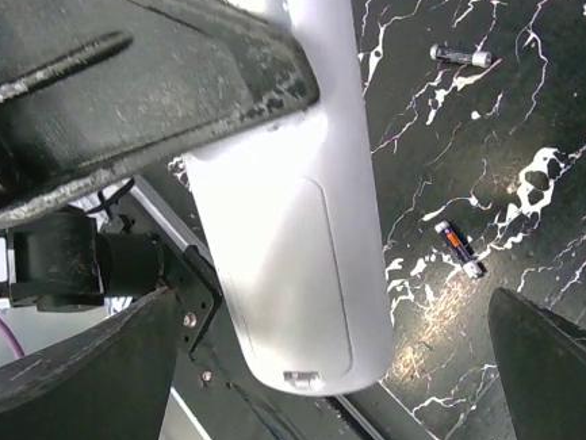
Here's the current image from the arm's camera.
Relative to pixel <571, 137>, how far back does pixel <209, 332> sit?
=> 19.2 cm
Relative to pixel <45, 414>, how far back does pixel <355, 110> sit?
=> 3.0 cm
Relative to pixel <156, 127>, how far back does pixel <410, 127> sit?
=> 27.0 cm
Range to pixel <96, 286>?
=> 46.3 cm
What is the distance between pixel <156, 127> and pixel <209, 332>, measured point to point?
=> 41.2 cm
